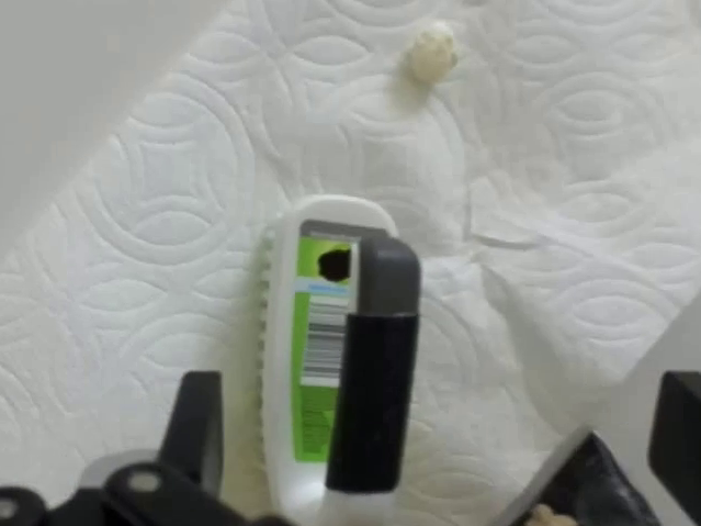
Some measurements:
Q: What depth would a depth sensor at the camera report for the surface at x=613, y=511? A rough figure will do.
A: 30 cm
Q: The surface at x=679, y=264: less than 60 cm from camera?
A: Yes
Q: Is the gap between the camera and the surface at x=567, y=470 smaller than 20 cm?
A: No
